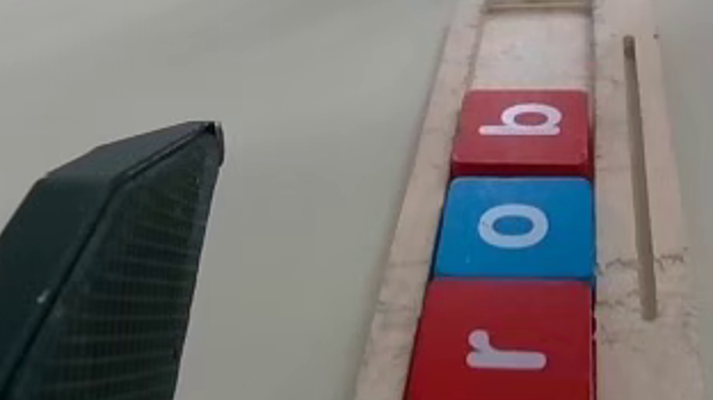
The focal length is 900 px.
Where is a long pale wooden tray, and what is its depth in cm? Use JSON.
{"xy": [510, 40], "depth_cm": 25.8}
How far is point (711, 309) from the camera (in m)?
0.175
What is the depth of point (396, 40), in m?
0.277
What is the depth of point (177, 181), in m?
0.087
